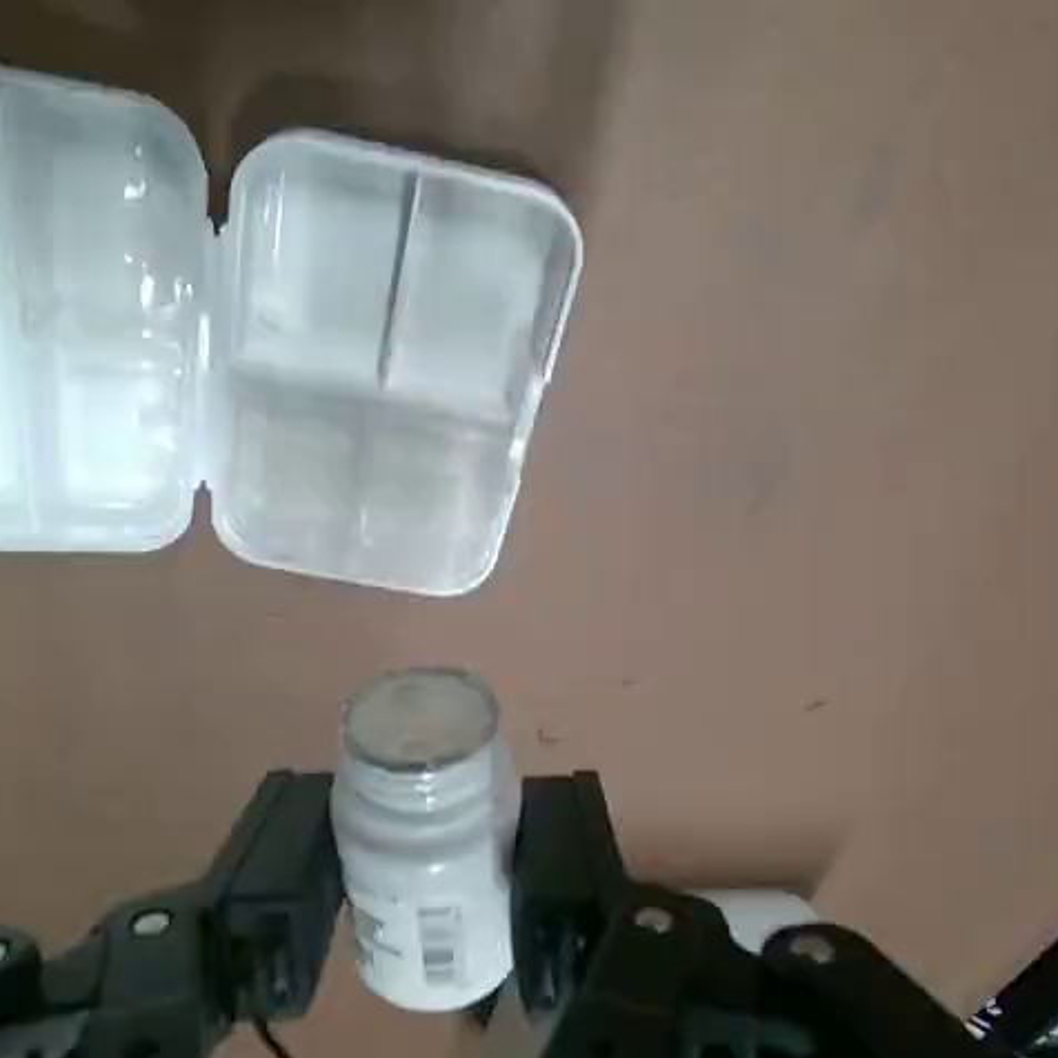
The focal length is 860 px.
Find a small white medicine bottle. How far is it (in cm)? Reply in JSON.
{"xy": [418, 825], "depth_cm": 11.5}
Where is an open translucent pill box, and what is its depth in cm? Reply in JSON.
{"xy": [392, 367], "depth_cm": 20.3}
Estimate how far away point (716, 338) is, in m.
0.227
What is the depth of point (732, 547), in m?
0.271
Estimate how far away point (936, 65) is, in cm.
19.2
